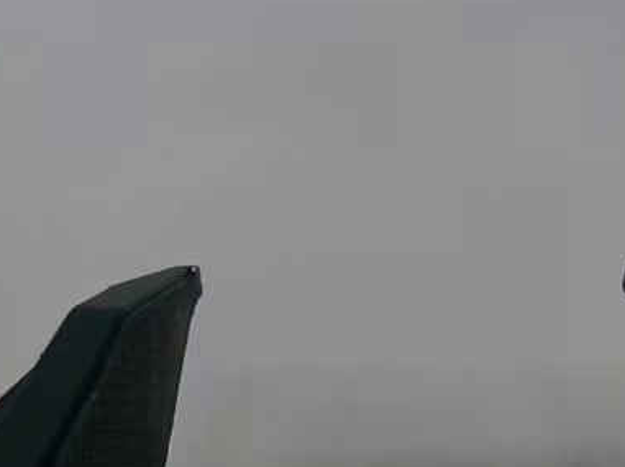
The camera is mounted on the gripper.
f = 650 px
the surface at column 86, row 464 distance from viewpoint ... 65 mm.
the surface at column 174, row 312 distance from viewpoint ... 93 mm.
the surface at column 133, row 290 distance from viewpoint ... 88 mm.
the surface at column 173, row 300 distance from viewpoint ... 92 mm.
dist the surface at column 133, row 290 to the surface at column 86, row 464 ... 28 mm.
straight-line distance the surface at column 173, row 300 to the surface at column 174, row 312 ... 2 mm.
